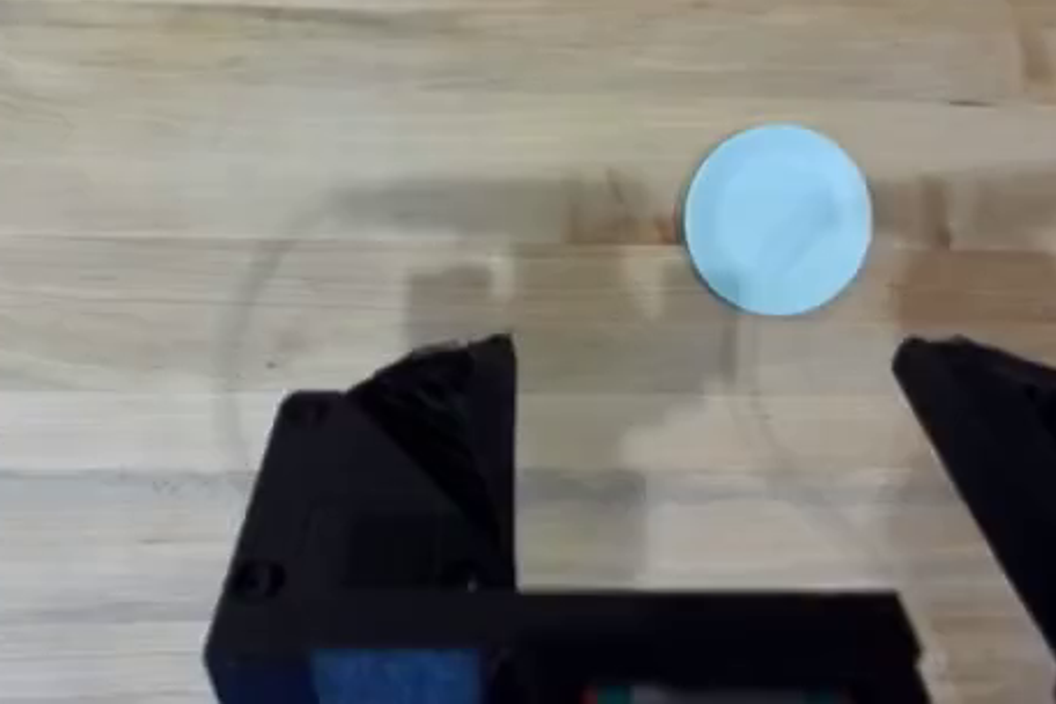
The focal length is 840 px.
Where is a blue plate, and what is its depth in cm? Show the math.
Location: (779, 207)
Edge pixels: (684, 220), (871, 220)
Apparent size = 871 − 684 = 187 px
Physical size ≈ 11.5 cm
Distance from the camera = focal length × physical size ÷ apparent size = 840 × 11.5 ÷ 187 = 51.7 cm
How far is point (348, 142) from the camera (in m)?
0.502
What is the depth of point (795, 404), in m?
0.521
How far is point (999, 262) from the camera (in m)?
0.524
